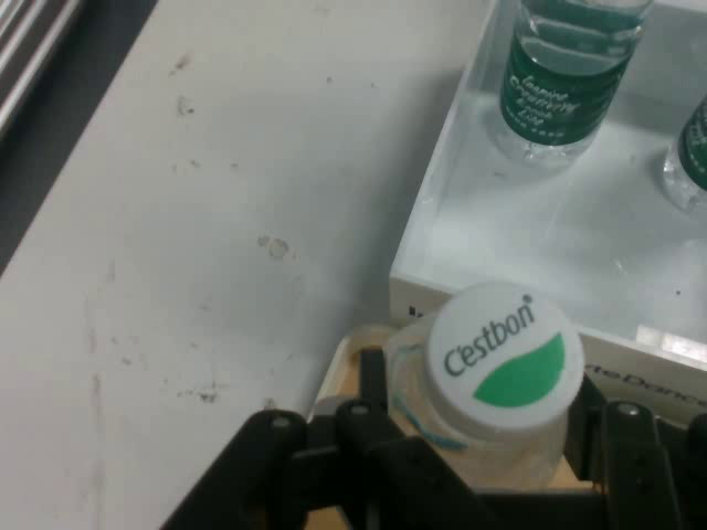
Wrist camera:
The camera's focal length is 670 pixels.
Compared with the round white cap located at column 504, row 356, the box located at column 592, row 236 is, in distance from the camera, farther.
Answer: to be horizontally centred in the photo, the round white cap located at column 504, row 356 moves left.
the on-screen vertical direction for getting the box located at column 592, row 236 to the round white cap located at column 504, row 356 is down
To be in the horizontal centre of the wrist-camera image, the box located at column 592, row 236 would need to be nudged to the left.
